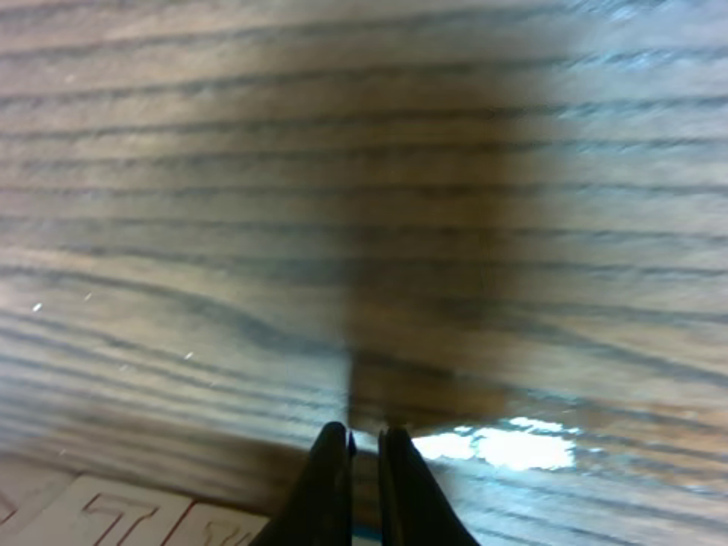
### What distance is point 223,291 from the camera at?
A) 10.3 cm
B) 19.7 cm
A)

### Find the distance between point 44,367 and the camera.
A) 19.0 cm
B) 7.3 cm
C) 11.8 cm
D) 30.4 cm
C)

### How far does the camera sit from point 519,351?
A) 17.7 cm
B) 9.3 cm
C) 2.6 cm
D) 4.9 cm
B)

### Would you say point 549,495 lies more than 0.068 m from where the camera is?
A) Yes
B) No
A)

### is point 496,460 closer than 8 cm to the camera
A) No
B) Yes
A)

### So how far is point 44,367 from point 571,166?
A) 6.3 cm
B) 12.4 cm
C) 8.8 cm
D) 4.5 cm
B)

